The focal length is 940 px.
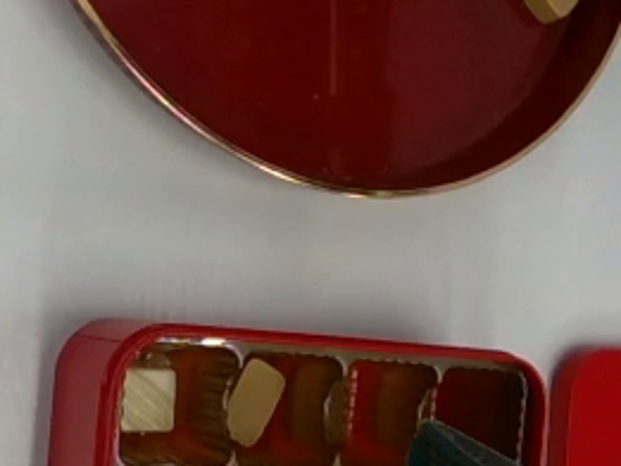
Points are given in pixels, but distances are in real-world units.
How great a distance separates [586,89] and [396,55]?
8.8 cm

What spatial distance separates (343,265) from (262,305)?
0.04 m

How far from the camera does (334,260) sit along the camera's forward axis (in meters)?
0.40

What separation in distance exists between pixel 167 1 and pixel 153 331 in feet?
0.44

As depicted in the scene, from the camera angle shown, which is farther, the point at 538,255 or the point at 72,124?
the point at 538,255

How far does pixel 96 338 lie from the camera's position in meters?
0.31

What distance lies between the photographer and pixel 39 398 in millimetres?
326

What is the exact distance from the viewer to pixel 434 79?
42.3cm

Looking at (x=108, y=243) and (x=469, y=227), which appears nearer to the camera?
(x=108, y=243)

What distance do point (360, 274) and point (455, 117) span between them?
0.267 feet

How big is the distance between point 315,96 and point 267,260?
69 millimetres

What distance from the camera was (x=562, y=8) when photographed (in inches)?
17.83

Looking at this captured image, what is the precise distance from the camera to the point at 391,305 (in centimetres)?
41.2

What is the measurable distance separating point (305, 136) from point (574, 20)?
0.15 metres

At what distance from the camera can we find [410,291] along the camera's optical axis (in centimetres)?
41.8

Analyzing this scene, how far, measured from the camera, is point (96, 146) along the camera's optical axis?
34.4 centimetres

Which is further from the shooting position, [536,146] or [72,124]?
[536,146]

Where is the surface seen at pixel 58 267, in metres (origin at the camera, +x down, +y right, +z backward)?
(0.012, -0.092, -0.333)

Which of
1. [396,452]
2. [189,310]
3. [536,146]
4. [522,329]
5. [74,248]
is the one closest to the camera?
[74,248]

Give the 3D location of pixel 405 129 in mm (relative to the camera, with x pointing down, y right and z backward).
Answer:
(-43, 38, -413)

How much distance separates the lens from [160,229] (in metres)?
0.36

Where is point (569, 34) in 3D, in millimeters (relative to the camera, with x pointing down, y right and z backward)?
(-89, 115, -461)

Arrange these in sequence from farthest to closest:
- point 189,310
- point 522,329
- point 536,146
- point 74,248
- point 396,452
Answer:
1. point 522,329
2. point 536,146
3. point 396,452
4. point 189,310
5. point 74,248
